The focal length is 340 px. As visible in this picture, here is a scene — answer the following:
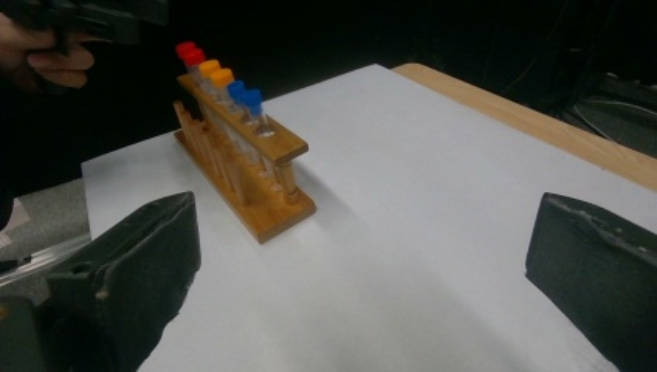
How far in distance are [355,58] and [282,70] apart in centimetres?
35.1

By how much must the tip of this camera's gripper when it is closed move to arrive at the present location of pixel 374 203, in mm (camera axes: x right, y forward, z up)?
(40, 243, -13)

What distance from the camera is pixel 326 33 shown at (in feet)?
3.930

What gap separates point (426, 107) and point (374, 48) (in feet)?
3.283

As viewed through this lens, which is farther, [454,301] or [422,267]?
[422,267]

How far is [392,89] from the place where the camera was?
1.812ft

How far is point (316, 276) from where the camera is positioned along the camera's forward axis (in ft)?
0.958

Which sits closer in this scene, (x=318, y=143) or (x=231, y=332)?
(x=231, y=332)

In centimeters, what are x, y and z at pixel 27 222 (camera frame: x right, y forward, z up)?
(-120.0, 133.5, -14.7)

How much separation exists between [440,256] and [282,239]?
0.147m

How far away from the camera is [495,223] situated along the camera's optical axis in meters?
0.323

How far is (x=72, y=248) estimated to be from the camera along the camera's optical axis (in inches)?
47.66

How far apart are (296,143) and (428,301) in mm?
171

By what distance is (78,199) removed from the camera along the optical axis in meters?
1.427

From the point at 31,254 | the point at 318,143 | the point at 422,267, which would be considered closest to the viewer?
the point at 422,267

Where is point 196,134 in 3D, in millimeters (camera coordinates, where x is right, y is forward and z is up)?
(-149, 381, 58)

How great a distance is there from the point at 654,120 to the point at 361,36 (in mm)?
1387

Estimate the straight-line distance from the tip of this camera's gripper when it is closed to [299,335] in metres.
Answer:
0.180

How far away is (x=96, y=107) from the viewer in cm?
99.4

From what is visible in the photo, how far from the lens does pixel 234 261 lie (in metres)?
0.310

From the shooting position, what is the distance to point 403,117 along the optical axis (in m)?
0.485

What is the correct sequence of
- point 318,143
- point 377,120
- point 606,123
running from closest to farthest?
1. point 318,143
2. point 377,120
3. point 606,123

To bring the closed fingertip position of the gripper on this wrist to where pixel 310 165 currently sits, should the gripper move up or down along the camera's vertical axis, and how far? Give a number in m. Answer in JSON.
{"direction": "up", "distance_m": 0.032}

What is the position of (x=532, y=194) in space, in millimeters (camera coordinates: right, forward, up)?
(213, 350, -9)

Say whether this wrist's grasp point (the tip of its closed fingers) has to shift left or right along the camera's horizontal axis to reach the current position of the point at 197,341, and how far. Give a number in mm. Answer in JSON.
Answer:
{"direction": "left", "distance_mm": 108}

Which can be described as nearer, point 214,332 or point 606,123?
point 214,332

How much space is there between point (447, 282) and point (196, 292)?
21.3cm
